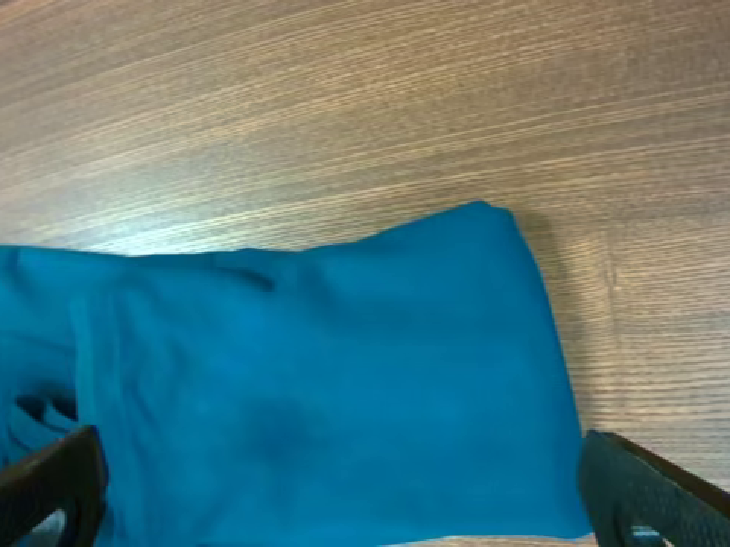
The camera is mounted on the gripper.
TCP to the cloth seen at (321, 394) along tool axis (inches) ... 6.1
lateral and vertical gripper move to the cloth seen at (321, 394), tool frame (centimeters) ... left: 1.9; down: 11.0
